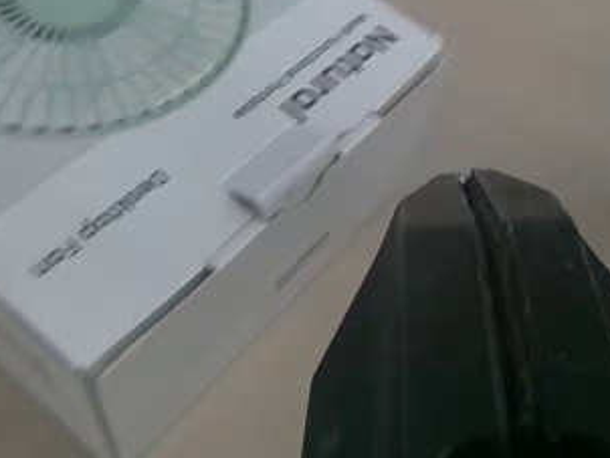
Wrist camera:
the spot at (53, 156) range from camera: 0.226 m.
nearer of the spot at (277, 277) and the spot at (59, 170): The spot at (59, 170).
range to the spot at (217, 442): 0.274 m.
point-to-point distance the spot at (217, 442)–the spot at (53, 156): 0.109 m.
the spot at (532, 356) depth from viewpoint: 0.062 m.
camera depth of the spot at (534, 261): 0.070 m.
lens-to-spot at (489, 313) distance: 0.067 m.
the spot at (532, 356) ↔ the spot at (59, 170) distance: 0.183 m.
